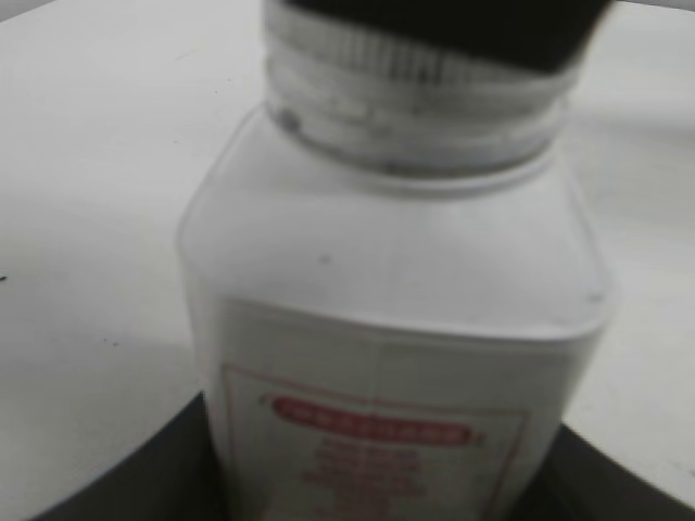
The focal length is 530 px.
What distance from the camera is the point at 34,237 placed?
0.703 ft

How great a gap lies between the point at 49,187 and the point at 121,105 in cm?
8.9

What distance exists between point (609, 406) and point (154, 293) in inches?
6.15

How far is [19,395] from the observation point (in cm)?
15.7

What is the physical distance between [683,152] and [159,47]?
1.162 ft

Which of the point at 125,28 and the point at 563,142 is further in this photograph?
the point at 125,28

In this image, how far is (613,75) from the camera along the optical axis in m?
0.407

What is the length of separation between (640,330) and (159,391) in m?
0.166

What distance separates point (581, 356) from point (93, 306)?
0.546 ft

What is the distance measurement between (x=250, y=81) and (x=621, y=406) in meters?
0.286

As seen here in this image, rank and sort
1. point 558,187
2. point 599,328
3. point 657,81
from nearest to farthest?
point 599,328 → point 558,187 → point 657,81

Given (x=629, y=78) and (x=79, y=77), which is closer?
(x=79, y=77)

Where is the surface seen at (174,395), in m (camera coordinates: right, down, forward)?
(-0.052, 0.046, 0.160)

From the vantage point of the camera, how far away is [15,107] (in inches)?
11.89

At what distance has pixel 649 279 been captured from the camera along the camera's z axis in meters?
0.217

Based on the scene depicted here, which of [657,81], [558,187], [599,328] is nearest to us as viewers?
[599,328]

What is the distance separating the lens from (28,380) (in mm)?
161

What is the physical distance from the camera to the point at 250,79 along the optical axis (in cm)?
35.8

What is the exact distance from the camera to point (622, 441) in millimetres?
157

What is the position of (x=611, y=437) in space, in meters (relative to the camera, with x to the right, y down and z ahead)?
(0.078, 0.057, 0.158)

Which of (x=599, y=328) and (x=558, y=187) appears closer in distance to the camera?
(x=599, y=328)

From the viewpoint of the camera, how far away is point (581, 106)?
0.354 meters

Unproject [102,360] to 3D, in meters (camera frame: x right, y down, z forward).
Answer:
(-0.077, 0.037, 0.169)
